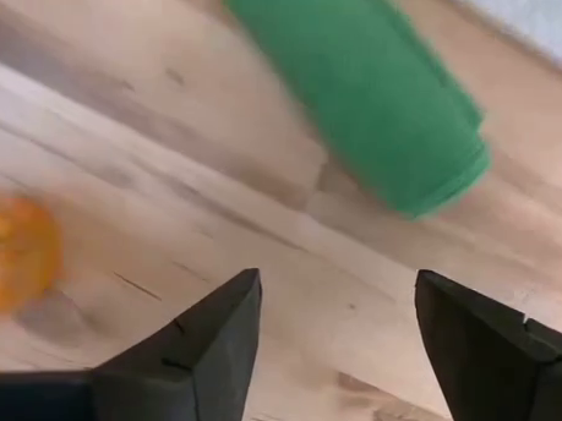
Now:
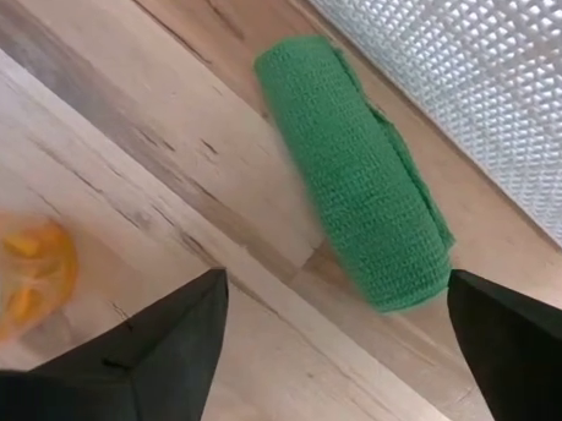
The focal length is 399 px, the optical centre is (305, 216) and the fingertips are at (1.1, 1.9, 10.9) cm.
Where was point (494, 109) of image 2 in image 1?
out of view
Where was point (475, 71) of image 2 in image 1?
out of view
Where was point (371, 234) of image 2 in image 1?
[381, 133]
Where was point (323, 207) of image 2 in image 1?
[323, 117]
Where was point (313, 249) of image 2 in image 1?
[321, 167]
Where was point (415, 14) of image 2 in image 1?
out of view
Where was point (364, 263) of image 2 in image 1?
[379, 168]
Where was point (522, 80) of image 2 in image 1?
out of view
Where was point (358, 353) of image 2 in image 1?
[397, 270]
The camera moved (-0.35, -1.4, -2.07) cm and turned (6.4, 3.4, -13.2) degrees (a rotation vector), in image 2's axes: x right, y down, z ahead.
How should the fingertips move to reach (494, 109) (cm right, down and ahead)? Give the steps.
Match in image 1: out of view, so can't triangulate
Depth ≈ 13.0 cm
Right of the camera = (x - centre x) × depth / focal length = (494 - 305) × 13.0 / 399 = 6.2 cm
Down from the camera = (y - centre y) × depth / focal length = (109 - 216) × 13.0 / 399 = -3.5 cm
From the fingertips = (right, down, depth) - fingertips = (6.2, -3.5, 13.0) - (1.1, 1.9, 10.9) = (5.1, -5.4, 2.1) cm
Is that point where the fingertips would close? no
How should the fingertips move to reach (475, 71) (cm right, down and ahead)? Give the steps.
Match in image 1: out of view, so can't triangulate
Depth ≈ 12.2 cm
Right of the camera = (x - centre x) × depth / focal length = (475 - 305) × 12.2 / 399 = 5.2 cm
Down from the camera = (y - centre y) × depth / focal length = (71 - 216) × 12.2 / 399 = -4.4 cm
From the fingertips = (right, down, depth) - fingertips = (5.2, -4.4, 12.2) - (1.1, 1.9, 10.9) = (4.1, -6.3, 1.3) cm
Is that point where the fingertips would close? no
